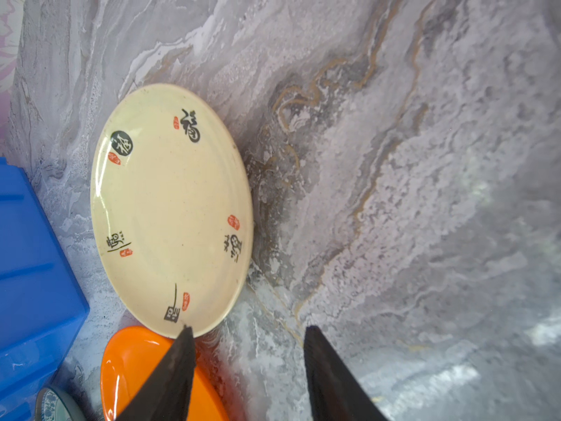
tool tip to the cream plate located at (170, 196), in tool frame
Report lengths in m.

0.055 metres to the left; 0.020 metres up; 0.088 metres forward

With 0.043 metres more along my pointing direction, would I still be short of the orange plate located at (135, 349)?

Yes

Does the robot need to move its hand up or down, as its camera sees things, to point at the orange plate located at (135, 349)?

Down

